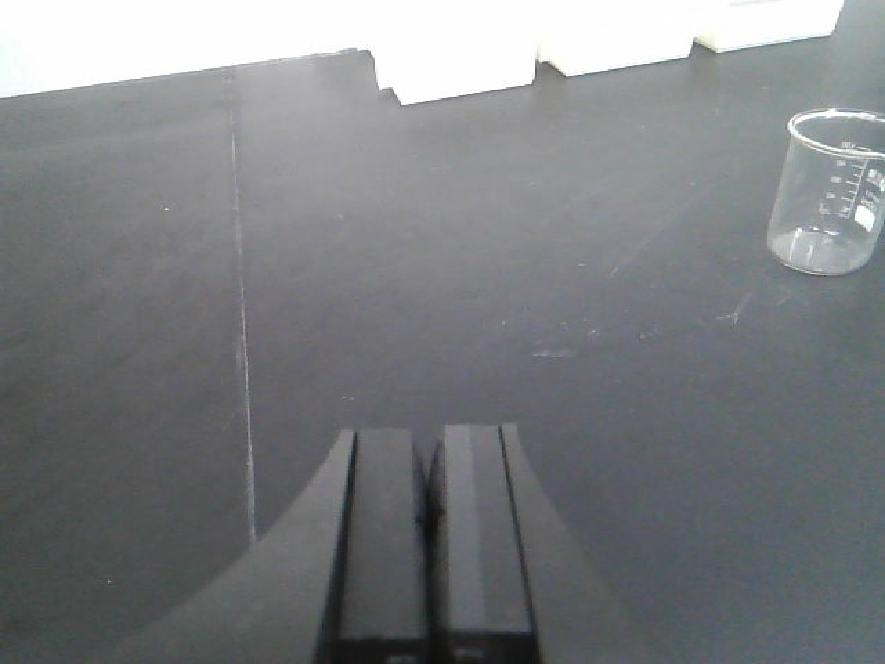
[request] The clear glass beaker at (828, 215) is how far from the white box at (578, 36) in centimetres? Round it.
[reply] 35
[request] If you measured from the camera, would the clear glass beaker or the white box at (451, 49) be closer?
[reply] clear glass beaker
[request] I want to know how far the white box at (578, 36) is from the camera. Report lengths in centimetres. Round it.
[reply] 63
